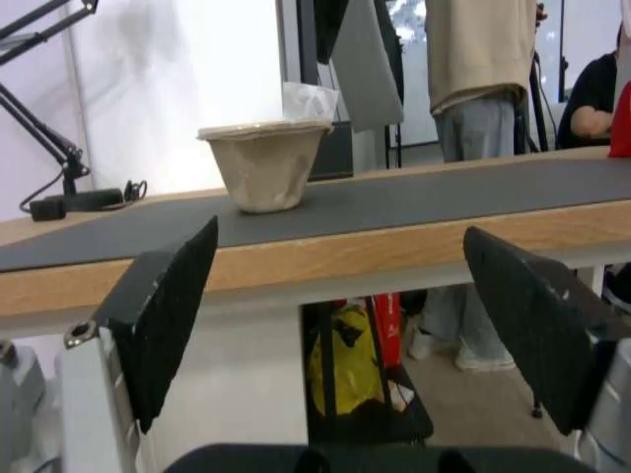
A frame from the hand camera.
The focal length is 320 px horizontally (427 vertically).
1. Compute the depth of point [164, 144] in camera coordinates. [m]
0.88 m
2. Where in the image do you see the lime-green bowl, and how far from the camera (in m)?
I don't see the lime-green bowl anywhere in the frame.
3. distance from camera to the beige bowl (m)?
0.31 m
